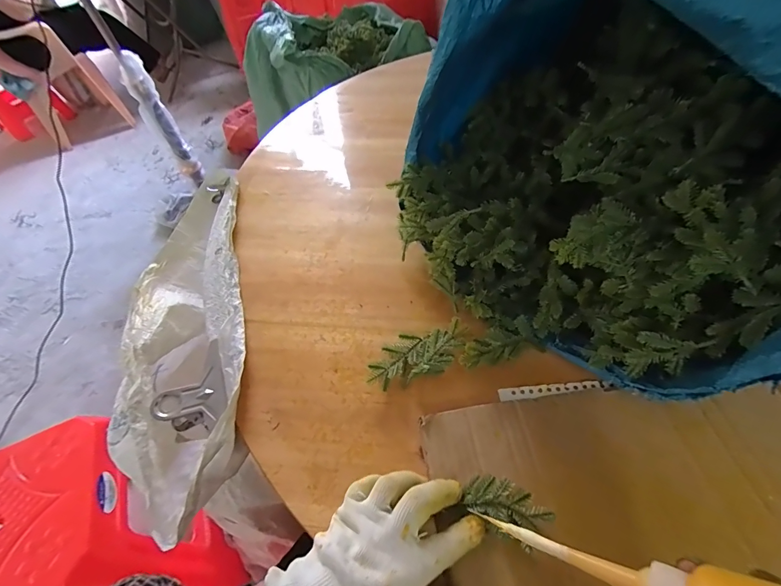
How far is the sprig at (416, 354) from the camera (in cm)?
36.9
